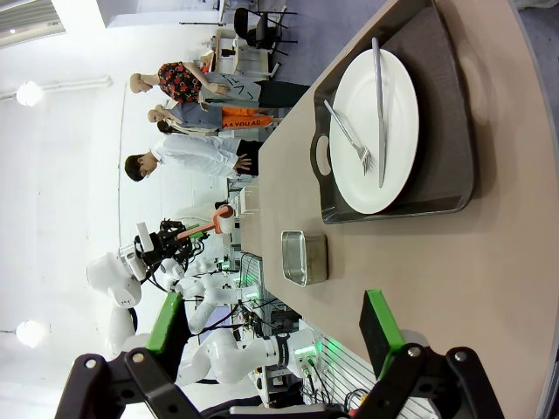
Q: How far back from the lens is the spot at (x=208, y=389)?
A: 3.58 m
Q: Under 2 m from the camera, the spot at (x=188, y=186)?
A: nope
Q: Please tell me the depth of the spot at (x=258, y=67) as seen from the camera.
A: 4.00 m
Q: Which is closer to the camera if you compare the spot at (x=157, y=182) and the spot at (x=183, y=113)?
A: the spot at (x=183, y=113)
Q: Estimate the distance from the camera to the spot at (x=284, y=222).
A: 1.02 m
